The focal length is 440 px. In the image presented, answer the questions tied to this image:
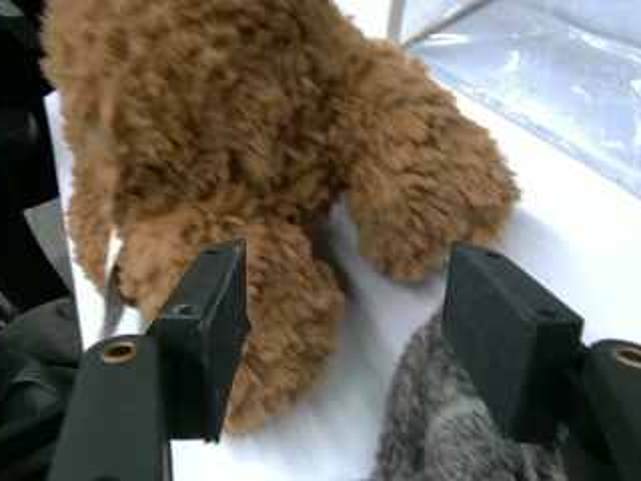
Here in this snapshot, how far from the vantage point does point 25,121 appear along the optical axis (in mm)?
427

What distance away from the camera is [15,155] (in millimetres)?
420

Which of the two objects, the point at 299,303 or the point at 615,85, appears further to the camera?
the point at 615,85

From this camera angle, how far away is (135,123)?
141 mm

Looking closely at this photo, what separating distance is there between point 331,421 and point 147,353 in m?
0.14

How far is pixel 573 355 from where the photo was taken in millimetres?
74

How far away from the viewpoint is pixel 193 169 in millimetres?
152

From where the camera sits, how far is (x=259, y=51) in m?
0.15

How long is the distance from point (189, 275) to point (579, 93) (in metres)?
0.29

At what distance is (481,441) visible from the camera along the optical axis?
13.1cm

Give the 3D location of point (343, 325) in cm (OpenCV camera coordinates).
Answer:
(1.1, 4.2, 21.7)

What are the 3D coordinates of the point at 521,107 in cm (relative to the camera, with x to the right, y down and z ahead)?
(12.9, -8.6, 28.4)

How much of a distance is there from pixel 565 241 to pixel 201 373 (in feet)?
0.66

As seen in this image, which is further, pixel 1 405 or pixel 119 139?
pixel 1 405

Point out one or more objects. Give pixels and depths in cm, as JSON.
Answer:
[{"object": "brown teddy bear", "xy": [261, 151], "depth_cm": 15.4}]

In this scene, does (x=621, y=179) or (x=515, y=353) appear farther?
(x=621, y=179)

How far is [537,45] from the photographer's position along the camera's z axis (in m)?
0.32

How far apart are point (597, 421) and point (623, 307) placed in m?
0.15
